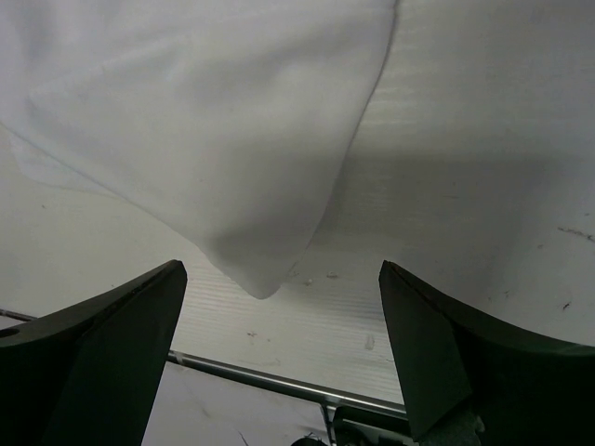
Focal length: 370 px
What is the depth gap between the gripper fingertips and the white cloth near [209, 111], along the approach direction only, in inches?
About 1.9 in.
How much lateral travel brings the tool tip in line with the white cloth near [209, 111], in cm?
Something like 3.0 cm to the left.
